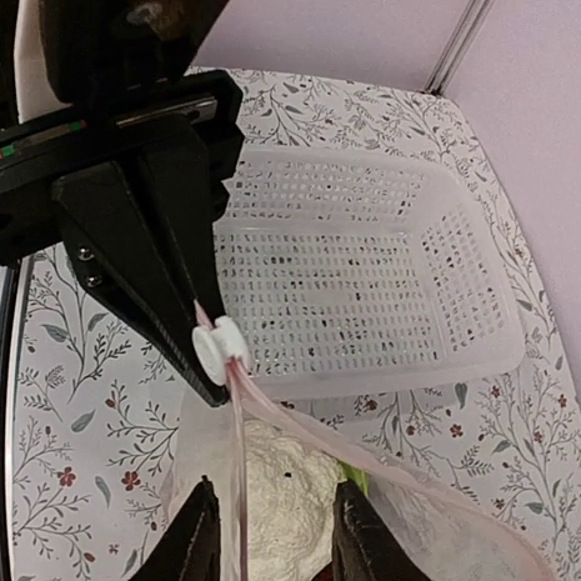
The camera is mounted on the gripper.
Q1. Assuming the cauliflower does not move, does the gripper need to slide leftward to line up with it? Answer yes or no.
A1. no

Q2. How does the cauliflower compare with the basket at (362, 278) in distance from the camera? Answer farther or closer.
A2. closer

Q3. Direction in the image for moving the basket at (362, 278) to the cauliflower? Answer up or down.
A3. down

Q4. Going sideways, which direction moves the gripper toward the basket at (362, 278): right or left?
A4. right

